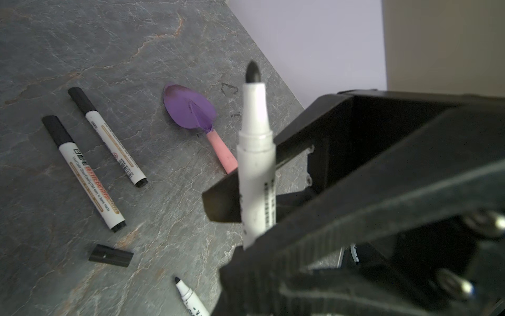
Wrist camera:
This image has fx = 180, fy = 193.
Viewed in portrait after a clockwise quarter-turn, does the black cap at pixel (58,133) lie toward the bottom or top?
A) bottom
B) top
B

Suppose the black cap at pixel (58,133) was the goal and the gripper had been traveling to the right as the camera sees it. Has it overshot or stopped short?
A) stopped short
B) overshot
B

